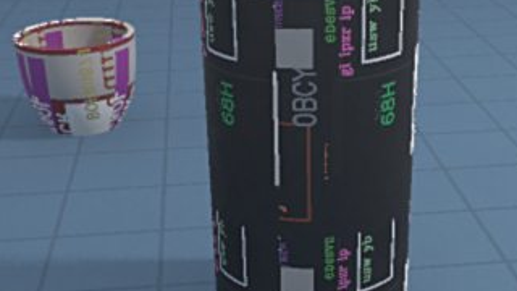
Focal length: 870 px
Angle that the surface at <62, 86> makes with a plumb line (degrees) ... 7°
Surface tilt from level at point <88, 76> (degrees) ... 86°
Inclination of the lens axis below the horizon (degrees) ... 23°
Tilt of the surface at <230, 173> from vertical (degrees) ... 0°
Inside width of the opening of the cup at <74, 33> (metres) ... 0.056 metres
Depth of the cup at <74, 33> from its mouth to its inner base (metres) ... 0.047 metres
